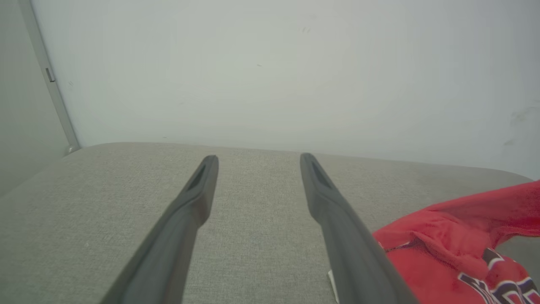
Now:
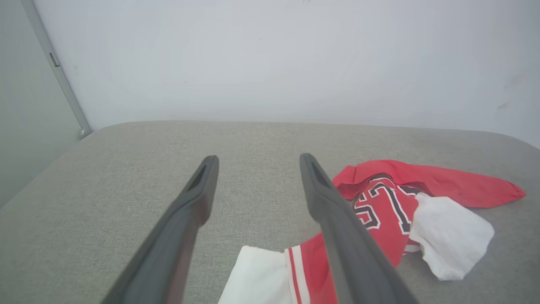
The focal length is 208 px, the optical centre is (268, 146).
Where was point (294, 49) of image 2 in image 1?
[293, 76]
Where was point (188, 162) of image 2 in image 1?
[166, 191]
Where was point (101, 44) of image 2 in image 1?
[99, 62]
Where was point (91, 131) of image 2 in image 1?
[80, 147]
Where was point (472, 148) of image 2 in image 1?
[482, 188]
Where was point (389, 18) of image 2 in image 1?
[389, 51]
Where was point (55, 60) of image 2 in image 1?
[51, 75]
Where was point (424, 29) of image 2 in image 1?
[426, 62]
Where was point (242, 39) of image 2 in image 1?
[241, 65]
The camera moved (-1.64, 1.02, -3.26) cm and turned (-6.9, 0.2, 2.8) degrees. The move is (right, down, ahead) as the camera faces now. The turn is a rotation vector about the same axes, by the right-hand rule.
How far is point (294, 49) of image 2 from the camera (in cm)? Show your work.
Match in image 1: (293, 76)
Lens distortion: small
Corrected for the turn = (293, 76) rotated by (6.9, -0.2, -2.8) degrees = (289, 46)
Shift in x = 289 - 294 = -5 px, too small to triangulate
Estimated depth: about 55.6 cm
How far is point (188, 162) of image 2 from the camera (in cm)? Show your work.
Match in image 1: (166, 191)
Lens distortion: small
Corrected for the turn = (166, 191) rotated by (6.9, -0.2, -2.8) degrees = (169, 170)
Shift in x = 169 - 188 = -19 px
Pixels from centre = 169 - 268 = -99 px
Depth = (focal length * move right - pixels from centre * move ahead) / shift = (208 * (-1.64) - (-99) * (-3.26)) / (-19) = (-341.12 - 322.74) / (-19) = -663.86 / (-19) = 34.9 cm
